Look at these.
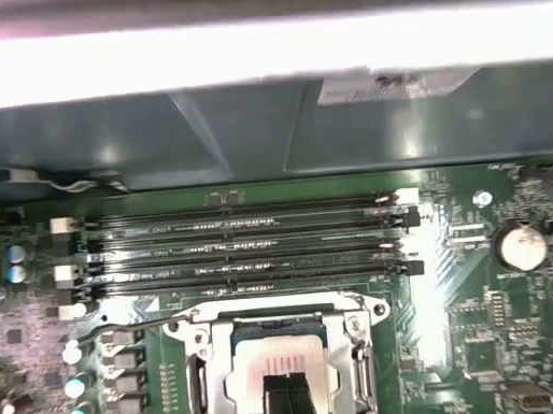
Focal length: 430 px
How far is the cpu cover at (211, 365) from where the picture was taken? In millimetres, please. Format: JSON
{"estimate_mm": 185}
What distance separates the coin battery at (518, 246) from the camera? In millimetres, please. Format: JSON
{"estimate_mm": 192}
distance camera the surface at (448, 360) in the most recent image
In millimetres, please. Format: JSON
{"estimate_mm": 194}
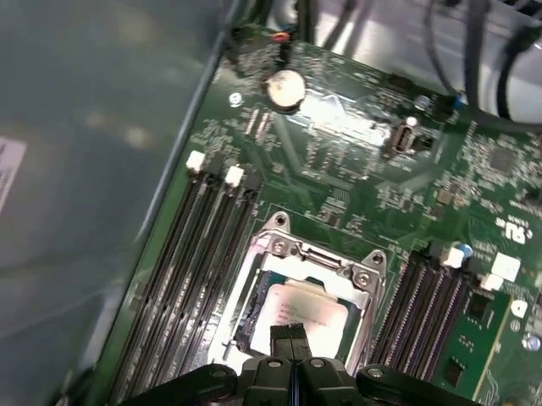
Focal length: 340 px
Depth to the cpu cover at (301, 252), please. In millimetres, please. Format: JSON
{"estimate_mm": 174}
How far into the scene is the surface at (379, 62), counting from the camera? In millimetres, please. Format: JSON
{"estimate_mm": 195}
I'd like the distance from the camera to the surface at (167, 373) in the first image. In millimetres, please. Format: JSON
{"estimate_mm": 190}
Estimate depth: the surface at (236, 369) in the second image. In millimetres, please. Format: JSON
{"estimate_mm": 171}
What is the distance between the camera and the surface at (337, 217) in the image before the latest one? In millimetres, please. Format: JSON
{"estimate_mm": 195}
